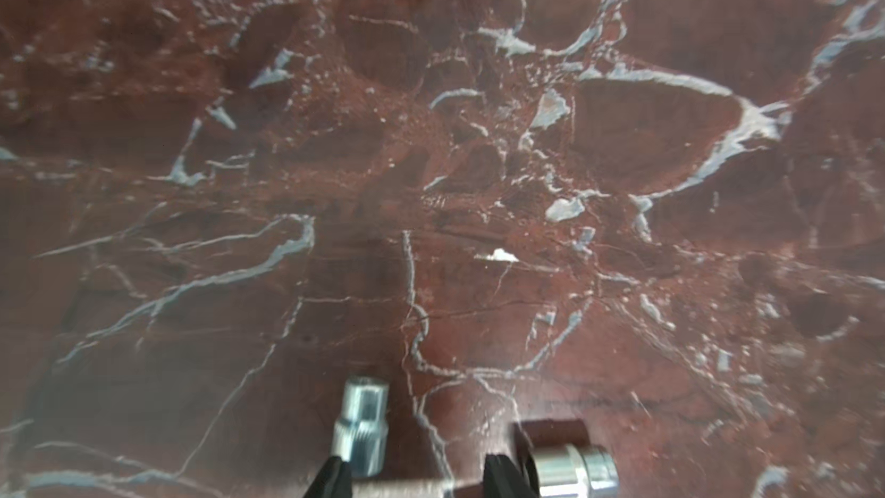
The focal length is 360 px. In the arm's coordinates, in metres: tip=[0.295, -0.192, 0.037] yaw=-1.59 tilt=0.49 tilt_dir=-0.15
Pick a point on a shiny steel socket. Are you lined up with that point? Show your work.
Shiny steel socket: at (362, 429)
Where the gripper would land: (410, 428)
Error right in the picture ≈ -0.015 m
Error up in the picture ≈ 0.006 m
Picture right, in the arm's axes = (cos(yaw), sin(yaw)) = (cos(-1.59), sin(-1.59)) = (-0.019, -1.000)
Picture up, in the arm's axes = (-sin(yaw), cos(yaw)) = (1.000, -0.019)
Move = error right · picture right + error up · picture up = -0.015 · (-0.019, -1.000) + 0.006 · (1.000, -0.019) = (0.006, 0.015) m
Target = tip + move = (0.295, -0.192) + (0.006, 0.015) = (0.301, -0.177) m
Distance to move = √(0.006² + 0.015²) = 0.016 m
Lined up (within 0.02 m)? 0.016 < 0.02, so yes
